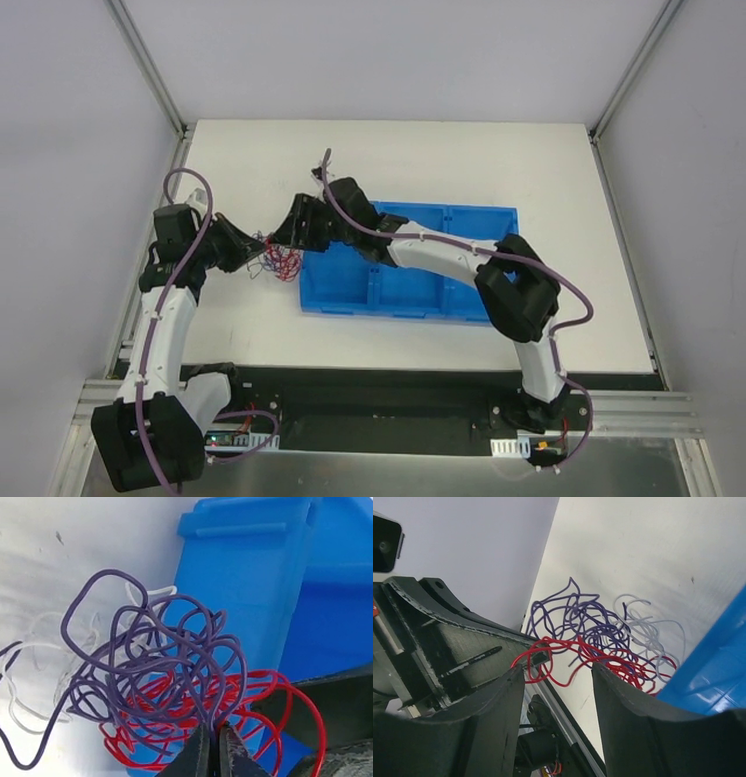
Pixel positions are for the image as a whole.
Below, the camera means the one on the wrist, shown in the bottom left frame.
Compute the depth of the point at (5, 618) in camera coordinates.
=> 243 millimeters.
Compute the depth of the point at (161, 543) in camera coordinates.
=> 305 millimeters.
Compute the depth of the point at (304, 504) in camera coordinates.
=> 227 millimeters.
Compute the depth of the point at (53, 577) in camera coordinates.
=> 258 millimeters.
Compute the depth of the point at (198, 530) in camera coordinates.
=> 295 millimeters.
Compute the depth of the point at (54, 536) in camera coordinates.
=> 256 millimeters.
